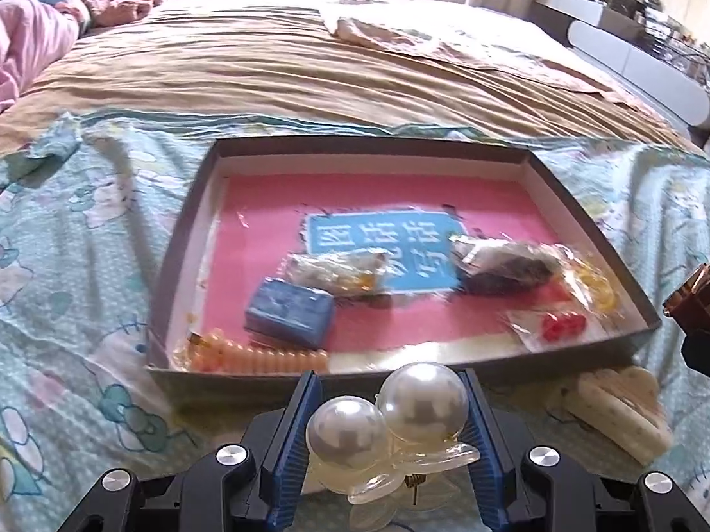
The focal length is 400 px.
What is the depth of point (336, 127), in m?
0.403
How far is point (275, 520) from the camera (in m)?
0.063
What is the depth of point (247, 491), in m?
0.068
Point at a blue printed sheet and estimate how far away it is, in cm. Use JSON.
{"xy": [67, 238], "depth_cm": 24.7}
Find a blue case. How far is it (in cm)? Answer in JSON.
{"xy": [291, 313], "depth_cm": 19.9}
